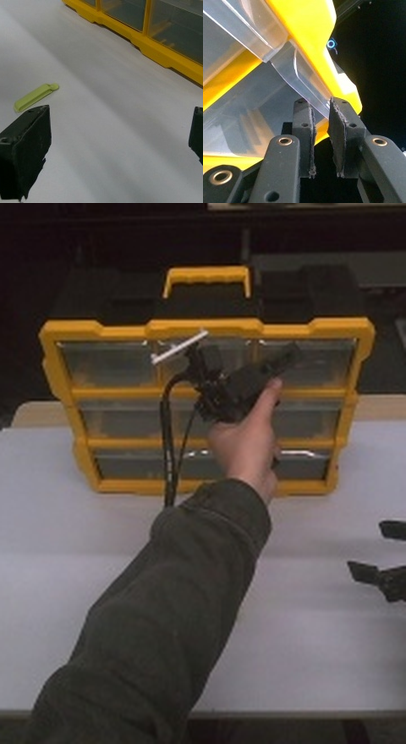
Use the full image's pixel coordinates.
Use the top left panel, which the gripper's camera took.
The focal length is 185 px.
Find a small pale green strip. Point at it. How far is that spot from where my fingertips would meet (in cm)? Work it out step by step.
Where the fingertips would meet: pixel (116, 112), depth ≈ 11.2 cm
Small pale green strip: pixel (36, 96), depth ≈ 25.4 cm
Ahead = object depth - fingertip depth = 25.4 - 11.2 = 14.2 cm
Right of the fingertips ≈ -9.9 cm
Down from the fingertips ≈ -1.3 cm
Total distance = √(ahead² + right² + down²) = √(14.2² + (-9.9)² + (-1.3)²) = 17.4 cm
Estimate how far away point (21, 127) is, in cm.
7.4
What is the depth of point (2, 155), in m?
0.064
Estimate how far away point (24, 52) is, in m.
0.339
